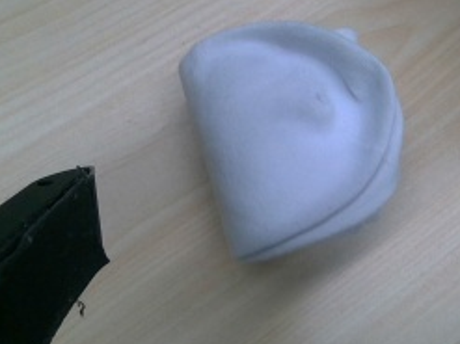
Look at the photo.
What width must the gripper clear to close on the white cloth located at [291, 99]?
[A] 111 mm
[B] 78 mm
B
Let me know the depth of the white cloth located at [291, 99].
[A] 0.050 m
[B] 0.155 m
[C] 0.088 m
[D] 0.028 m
B
